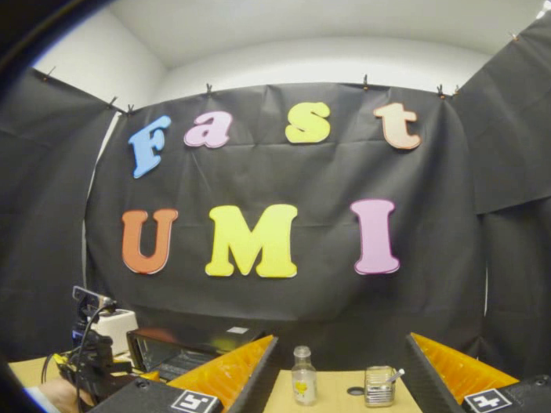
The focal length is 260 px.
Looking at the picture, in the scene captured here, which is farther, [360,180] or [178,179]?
[178,179]

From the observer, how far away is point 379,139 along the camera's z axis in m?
0.933

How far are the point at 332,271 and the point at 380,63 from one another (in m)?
1.439

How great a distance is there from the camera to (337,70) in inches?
50.14

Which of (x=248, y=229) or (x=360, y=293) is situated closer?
(x=360, y=293)

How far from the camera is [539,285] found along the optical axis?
0.382 metres

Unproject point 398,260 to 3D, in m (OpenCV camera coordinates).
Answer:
(0.423, 0.209, 0.780)

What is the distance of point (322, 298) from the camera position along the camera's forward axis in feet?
2.608

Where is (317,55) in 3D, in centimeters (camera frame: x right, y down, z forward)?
(18.9, -114.0, 136.2)

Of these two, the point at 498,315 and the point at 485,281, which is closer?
the point at 498,315

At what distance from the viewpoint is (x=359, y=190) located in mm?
886

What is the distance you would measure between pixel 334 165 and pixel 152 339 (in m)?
0.892

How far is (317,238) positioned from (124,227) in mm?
879

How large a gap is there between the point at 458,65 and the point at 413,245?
162.0 centimetres

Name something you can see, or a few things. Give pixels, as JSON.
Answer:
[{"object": "oven", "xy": [179, 349]}]

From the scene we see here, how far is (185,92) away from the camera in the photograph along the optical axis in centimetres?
139.5

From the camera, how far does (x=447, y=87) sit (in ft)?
3.566

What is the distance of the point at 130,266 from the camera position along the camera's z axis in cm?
95.6
